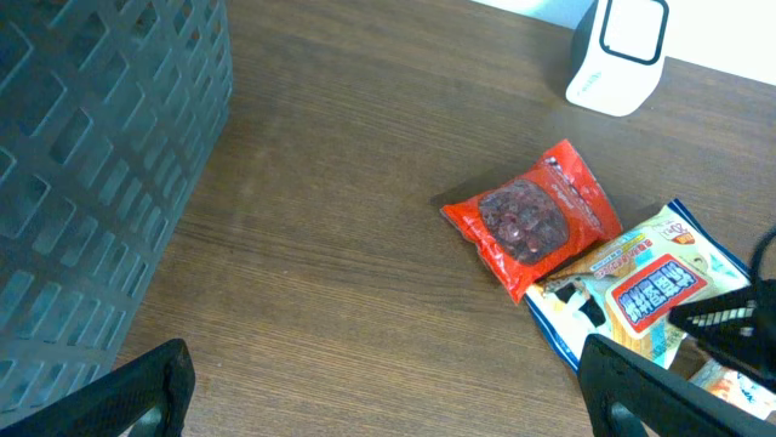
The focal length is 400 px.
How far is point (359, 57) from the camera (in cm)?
47.2
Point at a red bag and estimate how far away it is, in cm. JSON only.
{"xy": [531, 222], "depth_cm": 38.1}
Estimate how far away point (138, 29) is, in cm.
20.4
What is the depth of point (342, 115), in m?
0.436
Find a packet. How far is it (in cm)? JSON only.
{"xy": [661, 267], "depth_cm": 38.3}
